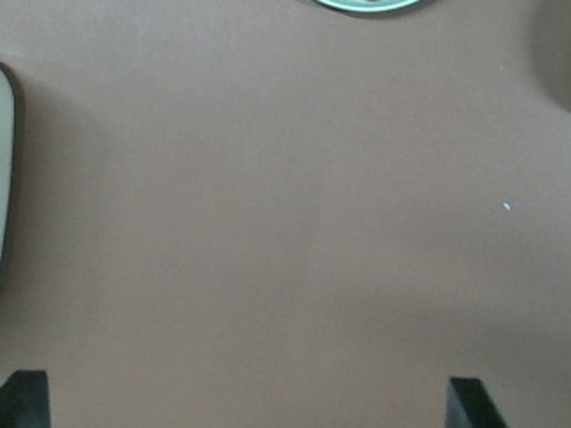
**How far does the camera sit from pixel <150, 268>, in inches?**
About 24.3 in from the camera.

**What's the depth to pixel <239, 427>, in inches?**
Its depth is about 24.9 in.

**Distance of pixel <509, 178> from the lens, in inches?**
Maybe 22.9 in.

